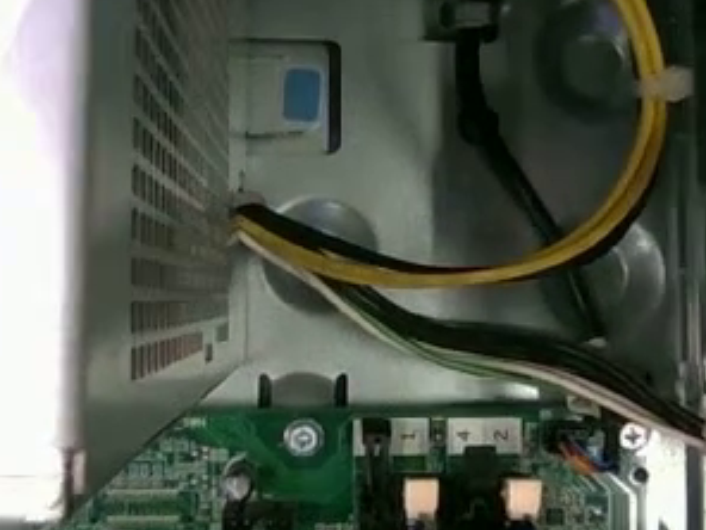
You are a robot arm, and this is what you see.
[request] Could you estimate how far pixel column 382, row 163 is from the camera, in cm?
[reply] 22.1
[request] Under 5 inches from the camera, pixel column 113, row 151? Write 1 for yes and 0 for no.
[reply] 1
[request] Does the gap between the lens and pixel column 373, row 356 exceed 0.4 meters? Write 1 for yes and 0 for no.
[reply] 0
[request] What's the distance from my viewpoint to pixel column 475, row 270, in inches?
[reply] 6.9
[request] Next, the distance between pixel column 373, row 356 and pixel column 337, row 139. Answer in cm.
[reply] 5.1
